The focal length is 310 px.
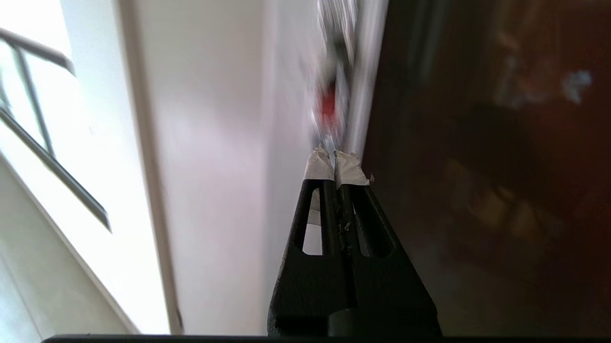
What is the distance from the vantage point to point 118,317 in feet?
5.284
